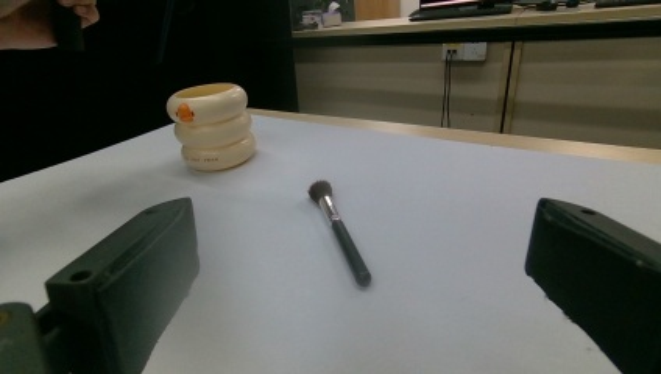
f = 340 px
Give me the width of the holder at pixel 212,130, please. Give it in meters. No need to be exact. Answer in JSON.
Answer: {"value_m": 0.09}
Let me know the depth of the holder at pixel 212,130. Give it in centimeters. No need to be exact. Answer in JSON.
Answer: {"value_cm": 42}
